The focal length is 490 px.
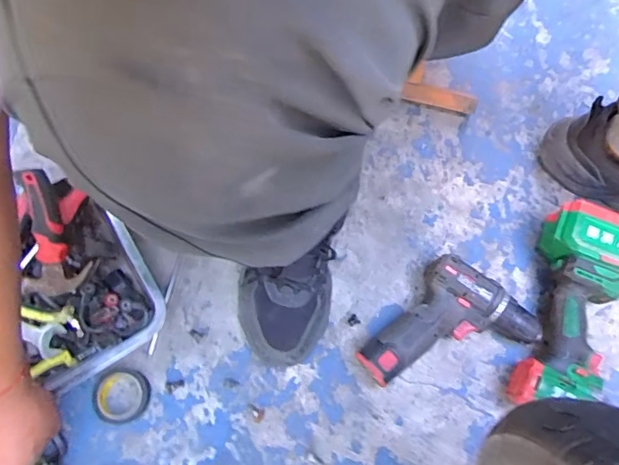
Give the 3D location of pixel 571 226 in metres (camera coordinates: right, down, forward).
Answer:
(0.322, -0.008, 0.602)

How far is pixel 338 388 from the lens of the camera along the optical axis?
609 mm

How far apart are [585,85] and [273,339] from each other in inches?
24.03

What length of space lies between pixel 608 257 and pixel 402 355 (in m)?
0.275

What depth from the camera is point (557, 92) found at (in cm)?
75.4

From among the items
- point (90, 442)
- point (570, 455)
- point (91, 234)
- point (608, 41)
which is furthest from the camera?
point (608, 41)

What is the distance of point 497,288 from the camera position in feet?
1.966

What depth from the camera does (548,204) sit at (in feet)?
2.260

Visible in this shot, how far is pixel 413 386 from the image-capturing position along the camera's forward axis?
0.612 m

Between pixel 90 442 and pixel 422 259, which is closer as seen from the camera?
pixel 90 442

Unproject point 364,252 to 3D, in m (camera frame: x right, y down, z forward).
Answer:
(0.075, 0.028, 0.670)

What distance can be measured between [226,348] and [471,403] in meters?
0.310

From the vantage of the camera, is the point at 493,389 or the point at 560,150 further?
the point at 560,150

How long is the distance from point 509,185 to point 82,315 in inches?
23.33

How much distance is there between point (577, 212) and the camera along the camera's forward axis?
604mm

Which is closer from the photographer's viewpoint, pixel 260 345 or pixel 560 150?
pixel 260 345

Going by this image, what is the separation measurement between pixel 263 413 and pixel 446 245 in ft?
1.065

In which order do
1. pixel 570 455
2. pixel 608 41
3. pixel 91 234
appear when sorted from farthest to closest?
pixel 608 41, pixel 91 234, pixel 570 455

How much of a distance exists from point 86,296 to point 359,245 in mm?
353

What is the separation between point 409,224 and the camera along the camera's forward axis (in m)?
0.683

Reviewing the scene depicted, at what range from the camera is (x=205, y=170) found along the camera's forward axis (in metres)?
0.279

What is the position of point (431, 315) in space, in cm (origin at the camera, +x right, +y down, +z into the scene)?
(14.7, 10.1, 59.3)

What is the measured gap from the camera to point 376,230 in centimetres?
68.2
